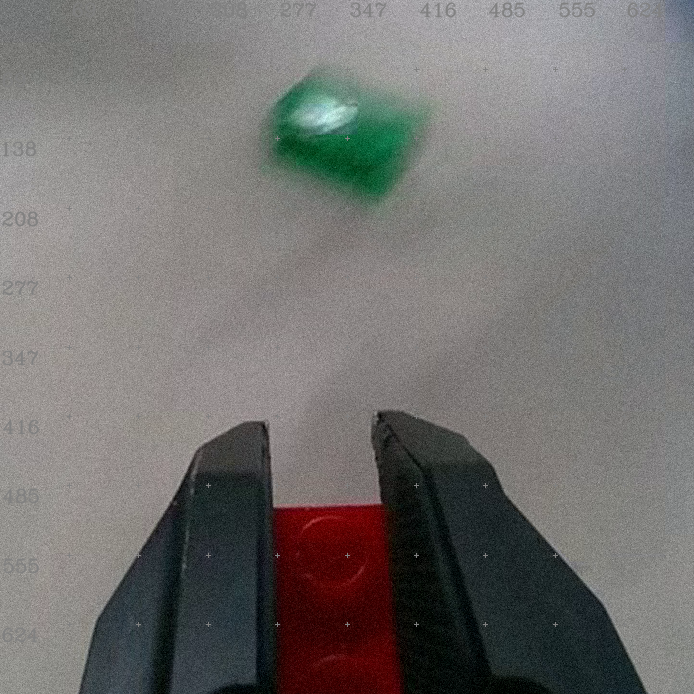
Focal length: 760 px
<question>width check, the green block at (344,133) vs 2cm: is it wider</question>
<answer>yes</answer>
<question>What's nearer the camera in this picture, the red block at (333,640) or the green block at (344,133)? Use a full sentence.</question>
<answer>Comparing the red block at (333,640) with the green block at (344,133), the nearer to the camera is the red block.</answer>
